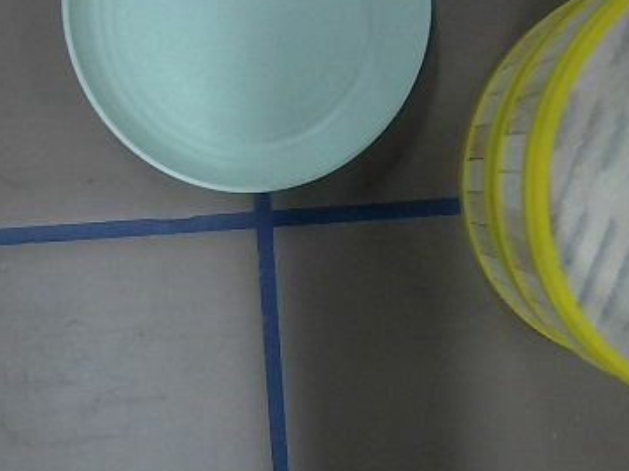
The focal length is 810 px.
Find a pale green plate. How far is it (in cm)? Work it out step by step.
Location: (247, 6)
Opposite edges: (65, 28), (428, 28)
Span in pixels = 428 - 65 = 363 px
True span: about 19.7 cm
Depth = focal length * true span / span in pixels = 810 * 19.7 / 363 = 44.0 cm
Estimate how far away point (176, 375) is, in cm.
49.5
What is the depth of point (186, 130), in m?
0.466
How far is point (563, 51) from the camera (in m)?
0.357
